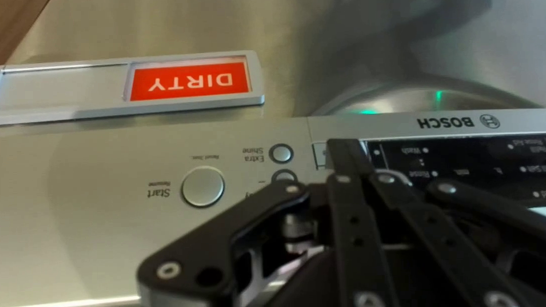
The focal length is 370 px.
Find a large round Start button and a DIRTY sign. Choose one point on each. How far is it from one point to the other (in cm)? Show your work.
Large round Start button: pixel (203, 188), depth ≈ 17.9 cm
DIRTY sign: pixel (190, 81), depth ≈ 23.7 cm
Gap across the image ≈ 6.3 cm
Depth gap = 23.7 - 17.9 = 5.8 cm
Straight-line distance = √(gap across the image² + depth gap²) = √(6.3² + 5.8²) = 8.6 cm
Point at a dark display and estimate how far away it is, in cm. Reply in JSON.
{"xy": [477, 166], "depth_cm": 19.9}
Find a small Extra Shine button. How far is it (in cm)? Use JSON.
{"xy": [281, 153], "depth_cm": 19.3}
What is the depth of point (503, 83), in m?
0.273
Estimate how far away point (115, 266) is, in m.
0.157
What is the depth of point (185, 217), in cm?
17.1
